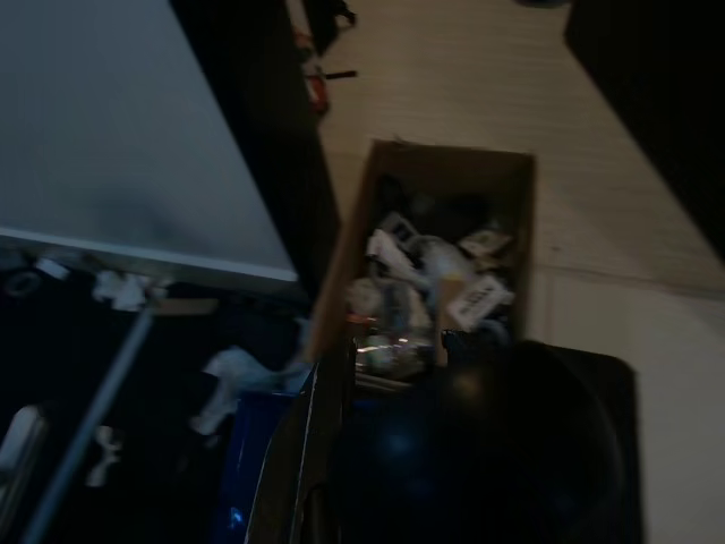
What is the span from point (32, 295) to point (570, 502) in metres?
1.088

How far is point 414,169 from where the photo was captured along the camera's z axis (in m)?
0.828

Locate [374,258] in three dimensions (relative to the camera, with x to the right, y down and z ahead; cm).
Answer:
(2.3, -1.4, 76.7)

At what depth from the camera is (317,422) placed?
0.301 ft

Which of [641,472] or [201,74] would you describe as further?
[641,472]

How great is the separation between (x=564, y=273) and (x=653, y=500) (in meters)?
0.376

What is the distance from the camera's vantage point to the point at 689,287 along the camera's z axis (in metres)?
0.809

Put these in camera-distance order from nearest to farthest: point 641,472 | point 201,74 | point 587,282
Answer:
point 201,74, point 641,472, point 587,282

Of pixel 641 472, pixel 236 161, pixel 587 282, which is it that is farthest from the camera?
pixel 587 282

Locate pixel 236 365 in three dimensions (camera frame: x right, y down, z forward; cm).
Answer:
(-21.1, 16.7, 77.0)

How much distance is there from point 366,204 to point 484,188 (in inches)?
8.81

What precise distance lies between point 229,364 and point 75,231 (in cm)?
38.3

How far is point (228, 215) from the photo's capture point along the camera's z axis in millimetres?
649

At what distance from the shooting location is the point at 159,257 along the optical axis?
82.9cm

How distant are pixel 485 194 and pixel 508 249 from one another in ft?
0.372

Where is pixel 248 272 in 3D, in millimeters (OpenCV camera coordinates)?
(-196, 9, 794)

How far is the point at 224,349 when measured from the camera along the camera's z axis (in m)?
0.807

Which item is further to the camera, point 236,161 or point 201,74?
point 236,161

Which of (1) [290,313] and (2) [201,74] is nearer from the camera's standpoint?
(2) [201,74]

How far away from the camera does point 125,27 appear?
391mm

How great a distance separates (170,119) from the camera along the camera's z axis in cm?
48.5

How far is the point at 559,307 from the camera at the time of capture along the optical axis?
804 mm

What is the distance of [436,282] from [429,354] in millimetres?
114
